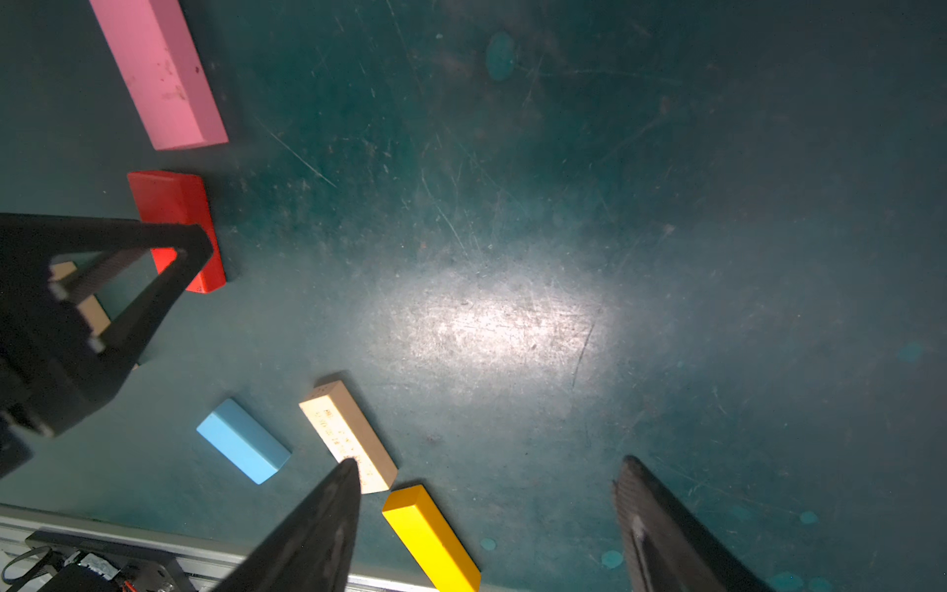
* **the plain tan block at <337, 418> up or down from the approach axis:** Down
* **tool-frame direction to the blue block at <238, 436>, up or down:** Down
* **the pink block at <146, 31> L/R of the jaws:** Left
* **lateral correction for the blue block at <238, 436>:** Left
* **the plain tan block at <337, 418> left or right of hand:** Left
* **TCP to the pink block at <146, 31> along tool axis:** 10.3 centimeters
